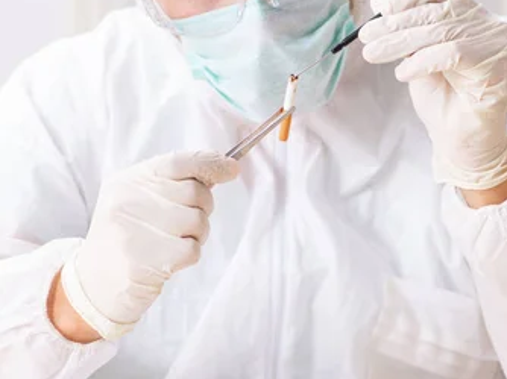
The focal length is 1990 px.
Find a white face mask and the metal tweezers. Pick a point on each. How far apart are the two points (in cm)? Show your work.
White face mask: pixel (272, 46), depth ≈ 152.9 cm
Metal tweezers: pixel (258, 134), depth ≈ 145.5 cm
Offset in the image plane ≈ 6.8 cm
Depth offset = 152.9 - 145.5 = 7.4 cm
Straight-line distance = √(offset in the image plane² + depth offset²) = √(6.8² + 7.4²) = 10.0 cm
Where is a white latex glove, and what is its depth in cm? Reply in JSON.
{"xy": [451, 76], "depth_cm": 144.2}
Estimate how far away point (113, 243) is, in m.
1.417
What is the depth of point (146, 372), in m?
1.582
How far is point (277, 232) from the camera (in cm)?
159.0
